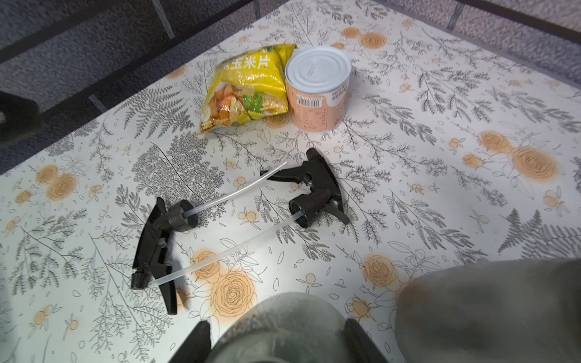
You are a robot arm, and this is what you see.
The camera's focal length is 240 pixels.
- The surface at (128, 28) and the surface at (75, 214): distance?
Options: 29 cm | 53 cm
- 29 cm
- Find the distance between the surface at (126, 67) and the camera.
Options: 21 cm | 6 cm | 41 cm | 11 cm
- 41 cm
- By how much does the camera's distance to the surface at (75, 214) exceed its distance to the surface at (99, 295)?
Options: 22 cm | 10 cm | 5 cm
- 5 cm
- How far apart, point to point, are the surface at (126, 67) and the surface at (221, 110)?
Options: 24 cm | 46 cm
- 24 cm
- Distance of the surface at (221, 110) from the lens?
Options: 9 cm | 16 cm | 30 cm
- 30 cm
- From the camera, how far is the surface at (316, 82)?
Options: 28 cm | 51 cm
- 28 cm
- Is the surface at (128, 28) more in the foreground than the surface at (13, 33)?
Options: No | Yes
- No
